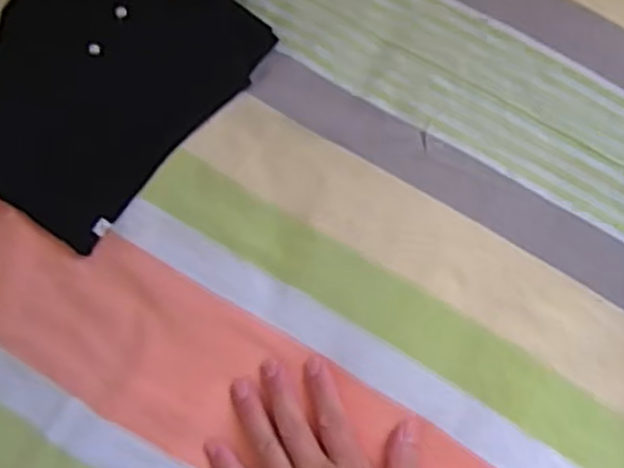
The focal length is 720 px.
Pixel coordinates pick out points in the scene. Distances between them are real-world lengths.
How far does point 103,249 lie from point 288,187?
14.4 cm

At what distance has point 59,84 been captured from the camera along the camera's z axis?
0.57 m

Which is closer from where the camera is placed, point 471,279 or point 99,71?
point 471,279

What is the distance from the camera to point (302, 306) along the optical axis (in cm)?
53.2

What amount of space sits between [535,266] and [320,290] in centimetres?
15.8

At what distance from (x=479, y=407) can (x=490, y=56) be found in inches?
10.26

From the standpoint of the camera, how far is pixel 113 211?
22.05 inches

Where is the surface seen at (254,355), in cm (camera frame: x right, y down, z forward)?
(-3.8, 8.8, 53.1)

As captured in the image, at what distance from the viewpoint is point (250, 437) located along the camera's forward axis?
0.51 meters

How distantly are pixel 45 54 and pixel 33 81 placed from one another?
0.070 feet

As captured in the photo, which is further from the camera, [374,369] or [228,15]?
[228,15]

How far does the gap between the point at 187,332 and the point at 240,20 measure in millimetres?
239

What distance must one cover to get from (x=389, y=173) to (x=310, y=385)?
16.3cm

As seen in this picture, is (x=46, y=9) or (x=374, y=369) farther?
(x=46, y=9)

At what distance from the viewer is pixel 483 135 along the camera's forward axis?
51.9 centimetres

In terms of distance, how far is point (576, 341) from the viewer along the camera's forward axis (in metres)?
0.48

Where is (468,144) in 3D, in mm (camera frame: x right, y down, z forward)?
(117, -66, 519)

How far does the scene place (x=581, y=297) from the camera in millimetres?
485

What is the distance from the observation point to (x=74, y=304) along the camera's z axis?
0.57m

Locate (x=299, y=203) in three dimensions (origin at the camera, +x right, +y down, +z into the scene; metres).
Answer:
(-0.006, -0.022, 0.540)

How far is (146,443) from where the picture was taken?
20.79 inches
